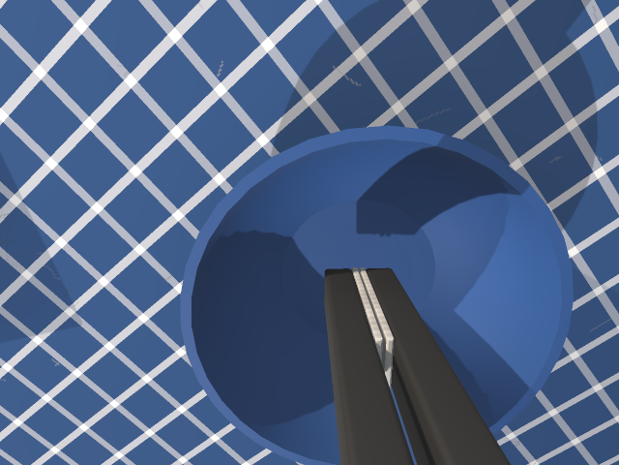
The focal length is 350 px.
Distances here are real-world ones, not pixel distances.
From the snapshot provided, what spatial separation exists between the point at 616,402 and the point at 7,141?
260mm

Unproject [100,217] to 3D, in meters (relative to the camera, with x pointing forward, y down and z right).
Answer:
(0.129, -0.005, -0.077)

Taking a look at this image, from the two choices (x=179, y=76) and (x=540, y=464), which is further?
(x=540, y=464)

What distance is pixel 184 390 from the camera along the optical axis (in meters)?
0.15

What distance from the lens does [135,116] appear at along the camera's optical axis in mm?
119

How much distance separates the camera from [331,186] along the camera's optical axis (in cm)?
11.5

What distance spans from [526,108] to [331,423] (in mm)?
126

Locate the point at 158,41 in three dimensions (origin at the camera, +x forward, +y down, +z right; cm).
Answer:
(11.2, -6.1, -4.8)

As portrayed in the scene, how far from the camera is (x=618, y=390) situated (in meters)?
0.15

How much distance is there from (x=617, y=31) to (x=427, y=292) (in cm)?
10.2

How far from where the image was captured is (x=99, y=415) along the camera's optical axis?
156mm

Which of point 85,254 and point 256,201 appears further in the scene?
point 85,254

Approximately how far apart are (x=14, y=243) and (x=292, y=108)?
0.12 meters

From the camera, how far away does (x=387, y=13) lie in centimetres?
10.9

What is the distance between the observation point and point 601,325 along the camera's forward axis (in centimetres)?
14.1

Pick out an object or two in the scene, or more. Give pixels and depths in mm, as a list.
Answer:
- bowl (372,216): 124 mm

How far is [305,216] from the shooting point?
4.83 inches

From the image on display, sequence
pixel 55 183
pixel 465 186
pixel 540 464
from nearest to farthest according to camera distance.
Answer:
1. pixel 465 186
2. pixel 55 183
3. pixel 540 464
